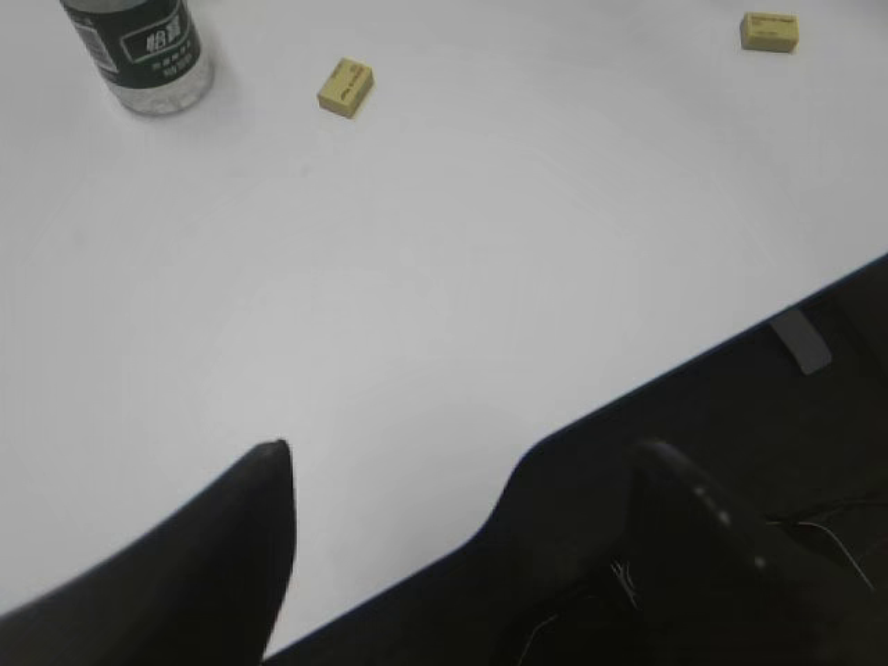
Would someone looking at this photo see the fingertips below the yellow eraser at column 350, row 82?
yes
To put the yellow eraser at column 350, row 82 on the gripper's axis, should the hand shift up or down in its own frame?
up
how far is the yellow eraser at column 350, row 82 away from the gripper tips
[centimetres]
33.6
